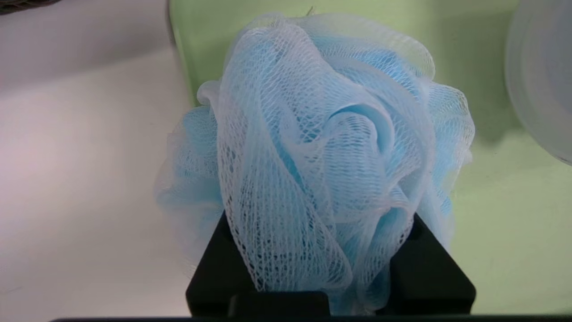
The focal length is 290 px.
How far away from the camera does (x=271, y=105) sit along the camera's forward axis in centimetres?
10.8

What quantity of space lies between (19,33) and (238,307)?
0.22m

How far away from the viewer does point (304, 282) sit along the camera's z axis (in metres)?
0.10

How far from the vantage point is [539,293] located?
6.98 inches

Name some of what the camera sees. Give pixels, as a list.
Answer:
- blue mesh bath sponge [322, 134]

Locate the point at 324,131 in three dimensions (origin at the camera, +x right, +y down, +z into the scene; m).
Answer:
(0.014, -0.012, 0.107)

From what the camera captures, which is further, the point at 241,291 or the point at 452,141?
the point at 452,141

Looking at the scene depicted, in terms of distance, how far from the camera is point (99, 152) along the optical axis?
18.3 cm

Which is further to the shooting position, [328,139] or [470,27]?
[470,27]

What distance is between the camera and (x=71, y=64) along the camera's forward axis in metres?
0.18

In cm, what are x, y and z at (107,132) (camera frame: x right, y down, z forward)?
(-11.3, -2.0, 18.2)

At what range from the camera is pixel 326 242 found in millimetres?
99

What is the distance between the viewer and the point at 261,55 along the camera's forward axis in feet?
0.37

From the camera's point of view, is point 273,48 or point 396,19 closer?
point 273,48

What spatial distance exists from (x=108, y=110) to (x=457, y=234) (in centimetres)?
23.3

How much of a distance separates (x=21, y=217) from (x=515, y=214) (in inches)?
12.33

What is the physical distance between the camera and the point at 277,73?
0.366 ft

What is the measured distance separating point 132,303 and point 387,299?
16.4 cm
